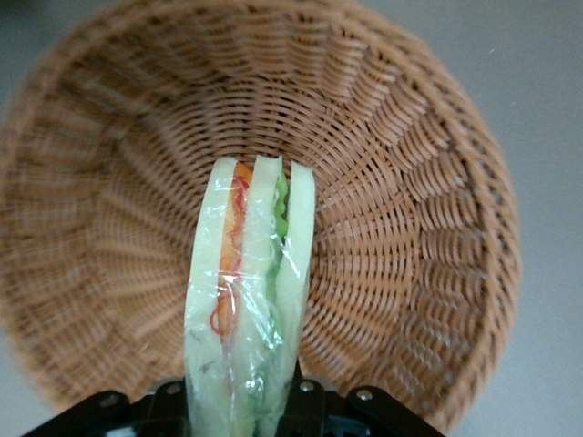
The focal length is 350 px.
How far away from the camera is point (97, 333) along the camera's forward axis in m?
0.222

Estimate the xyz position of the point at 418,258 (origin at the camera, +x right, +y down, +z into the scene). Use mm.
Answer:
(78, 22, 220)

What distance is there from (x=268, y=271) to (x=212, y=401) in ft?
0.159

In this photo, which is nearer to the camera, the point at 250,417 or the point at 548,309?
the point at 250,417

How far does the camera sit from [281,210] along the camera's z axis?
0.484ft

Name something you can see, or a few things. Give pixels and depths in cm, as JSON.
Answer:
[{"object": "sandwich", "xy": [248, 300], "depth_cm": 13.1}]

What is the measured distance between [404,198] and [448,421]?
0.413ft

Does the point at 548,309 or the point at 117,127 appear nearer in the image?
the point at 117,127

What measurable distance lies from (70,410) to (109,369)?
13.8 centimetres

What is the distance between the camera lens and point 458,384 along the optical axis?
0.621ft

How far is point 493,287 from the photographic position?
183 millimetres

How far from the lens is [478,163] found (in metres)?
0.177

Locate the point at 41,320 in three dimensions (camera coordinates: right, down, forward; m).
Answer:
(-0.146, 0.056, 0.203)

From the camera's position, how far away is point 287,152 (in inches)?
8.77

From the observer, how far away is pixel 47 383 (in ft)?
0.656

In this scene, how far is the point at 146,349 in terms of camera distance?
0.235 meters

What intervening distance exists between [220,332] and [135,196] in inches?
5.48

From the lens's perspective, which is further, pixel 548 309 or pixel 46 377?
pixel 548 309
